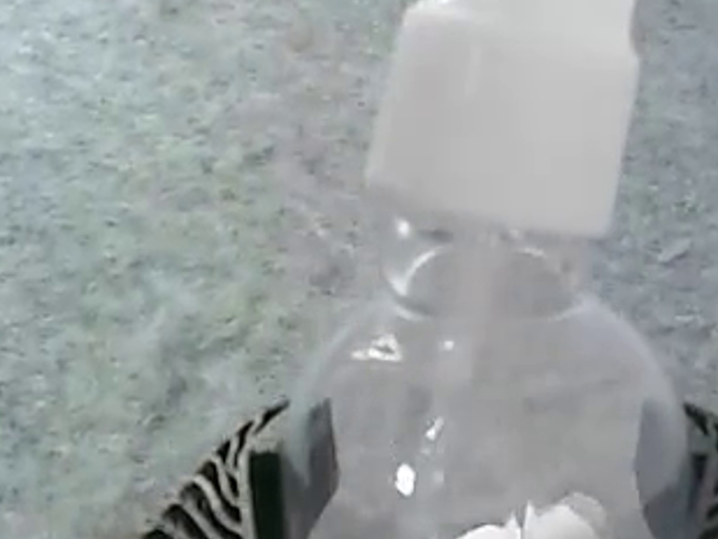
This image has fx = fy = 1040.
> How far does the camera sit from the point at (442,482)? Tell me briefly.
Around 113 mm.
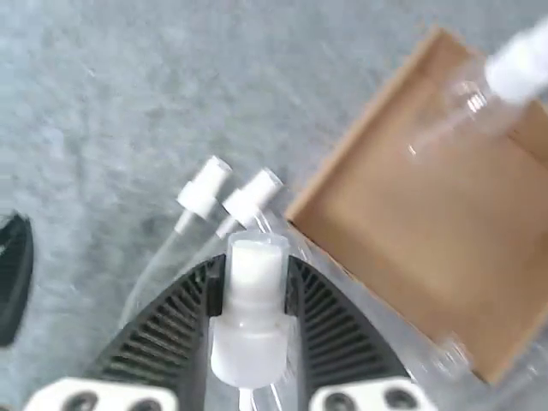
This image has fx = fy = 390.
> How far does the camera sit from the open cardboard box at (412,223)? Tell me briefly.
Around 283 mm.
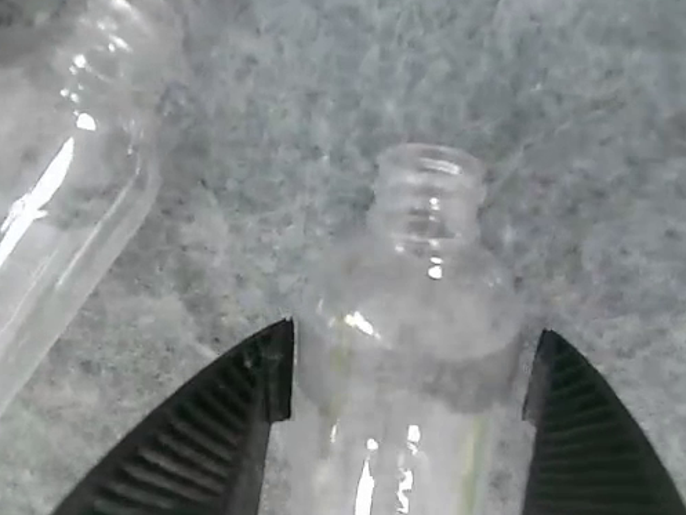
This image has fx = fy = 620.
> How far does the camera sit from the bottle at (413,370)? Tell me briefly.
Around 148 mm.
